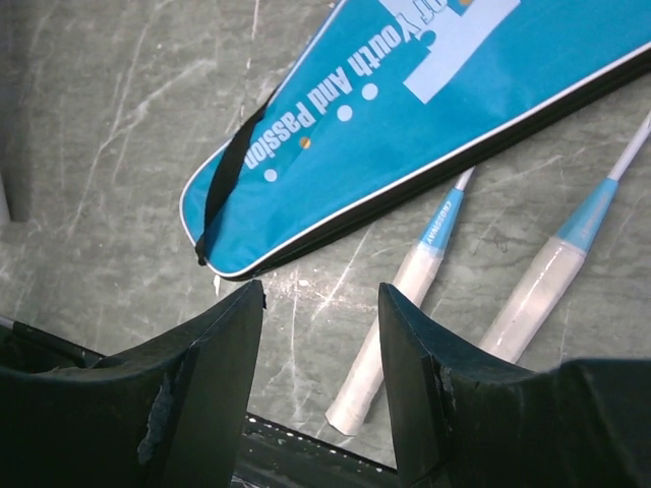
depth of the spot at pixel (339, 469)
Tell me briefly.
=> Looks like 0.342 m.
How far back from the lens is the spot at pixel (422, 99)? Tell me briefly.
=> It's about 0.278 m away.
Does the camera see the spot at pixel (327, 104) from a shorter distance than the spot at pixel (487, 127)? Return a boolean.
=> False
The spot at pixel (96, 229) or the spot at pixel (281, 182), which one's closer? Tell me briefly.
=> Pretty sure it's the spot at pixel (281, 182).
Depth estimate for the spot at pixel (122, 303), please. Tell me briefly.
=> 0.415 m or so.
What's the straight distance from the spot at pixel (339, 469) over to the spot at pixel (122, 303)? Tell me briefly.
=> Roughly 0.270 m in a straight line.
